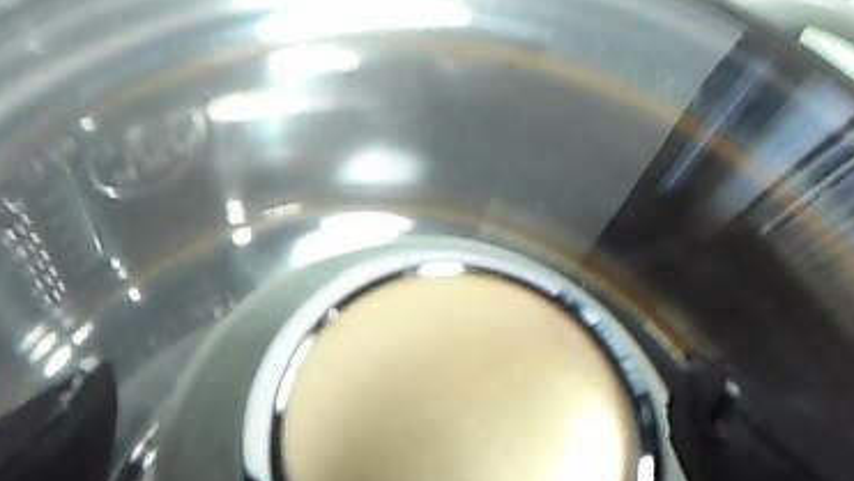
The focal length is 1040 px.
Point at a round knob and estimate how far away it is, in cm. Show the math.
Pixel: (459, 438)
Endpoints: (281, 451), (636, 451)
Apparent size = 636 − 281 = 355 px
Actual size ≈ 3.9 cm
Distance = focal length × actual size / apparent size = 1040 × 3.9 / 355 = 11.4 cm
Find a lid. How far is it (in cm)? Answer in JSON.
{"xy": [229, 104], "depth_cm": 22.0}
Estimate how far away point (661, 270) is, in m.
0.229
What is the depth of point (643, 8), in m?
0.219
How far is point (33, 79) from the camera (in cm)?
19.5
